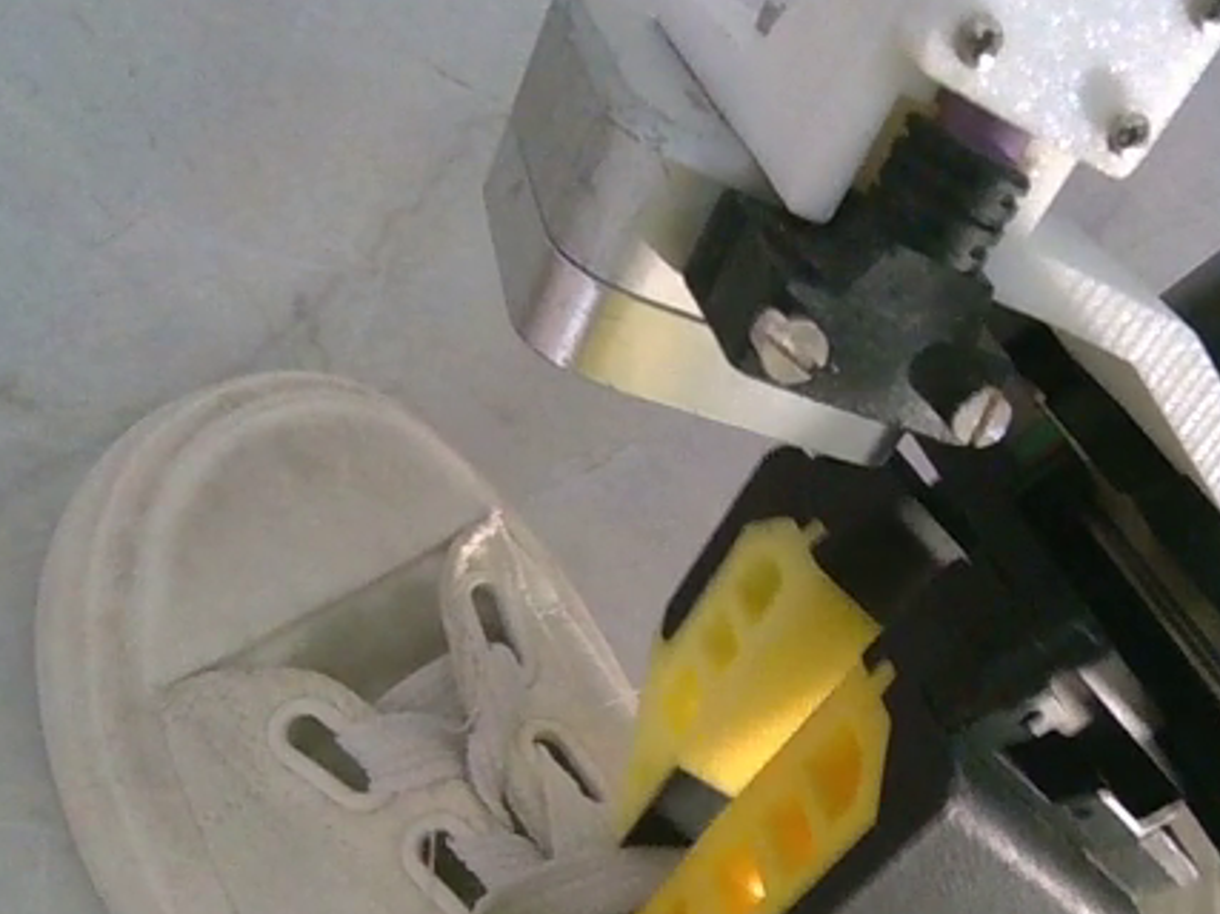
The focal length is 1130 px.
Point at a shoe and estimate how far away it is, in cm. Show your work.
Location: (335, 704)
Edges: (86, 867), (582, 607)
Size in pixels = √((582 − 86)² + (867 − 607)²) = 560 px
Real size ≈ 10.0 cm
Distance from the camera = focal length × real size ÷ size in pixels = 1130 × 10.0 ÷ 560 = 20.2 cm
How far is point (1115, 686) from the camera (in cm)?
12.4
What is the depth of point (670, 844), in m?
0.175
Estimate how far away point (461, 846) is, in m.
0.182
